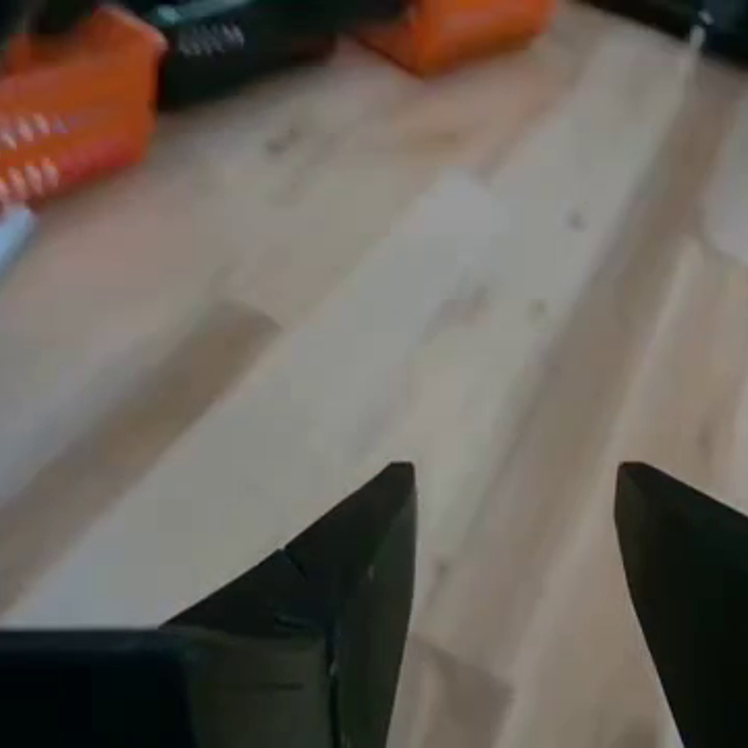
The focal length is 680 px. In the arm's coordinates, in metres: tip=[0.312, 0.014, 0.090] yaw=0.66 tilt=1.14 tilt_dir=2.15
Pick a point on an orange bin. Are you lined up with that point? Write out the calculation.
Orange bin: pixel (449, 32)
Going straight down, the gripper lands at: (441, 714)
Error right in the image ≈ -0.008 m
Error up in the image ≈ 0.382 m
Image right, in the arm's axes = (cos(yaw), sin(yaw)) = (cos(0.66), sin(0.66)) = (0.790, 0.613)
Image up, in the arm's axes = (-sin(yaw), cos(yaw)) = (-0.613, 0.790)
Move = error right × image right + error up × image up = -0.008 × (0.790, 0.613) + 0.382 × (-0.613, 0.790) = (-0.240, 0.297) m
New position = tip + move = (0.312, 0.014) + (-0.240, 0.297) = (0.072, 0.311) m
Length of the move = √((-0.240)² + 0.297²) = 0.382 m
Lined up (within 0.02 m)? 0.382 ≥ 0.02, so no
